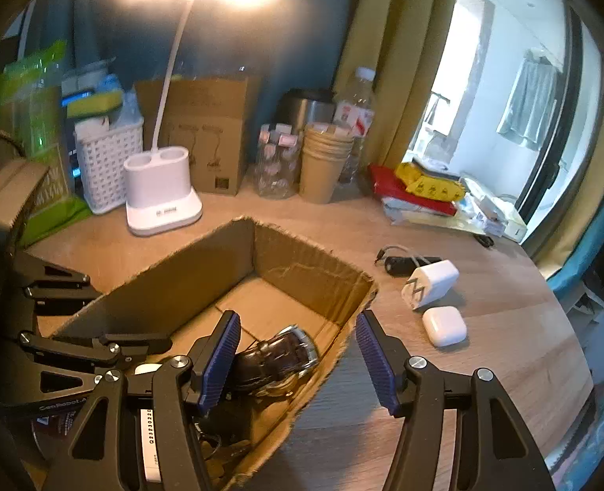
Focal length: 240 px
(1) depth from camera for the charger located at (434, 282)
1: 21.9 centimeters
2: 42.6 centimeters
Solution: 1
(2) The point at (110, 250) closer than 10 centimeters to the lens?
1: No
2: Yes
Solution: 1
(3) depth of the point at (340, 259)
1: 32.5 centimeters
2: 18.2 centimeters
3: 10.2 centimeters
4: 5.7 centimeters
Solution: 2
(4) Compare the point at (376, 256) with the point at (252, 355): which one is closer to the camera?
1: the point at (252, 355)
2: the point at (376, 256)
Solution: 1
